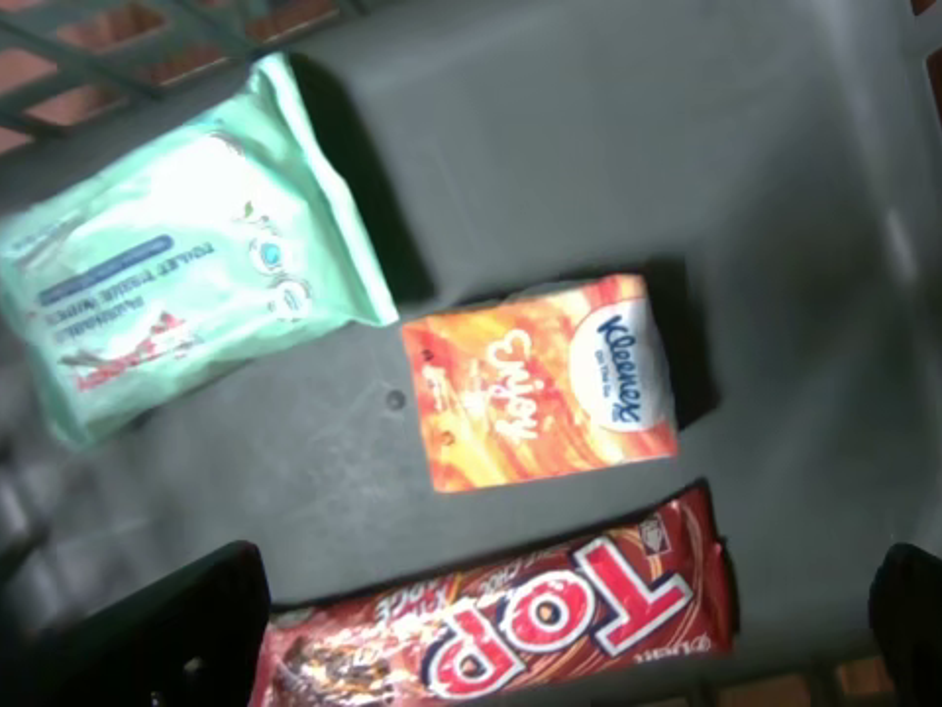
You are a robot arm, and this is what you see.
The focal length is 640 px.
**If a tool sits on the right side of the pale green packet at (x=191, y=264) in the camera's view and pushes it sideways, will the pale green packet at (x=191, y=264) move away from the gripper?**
yes

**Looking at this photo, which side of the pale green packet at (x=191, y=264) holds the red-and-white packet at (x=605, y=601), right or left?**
right

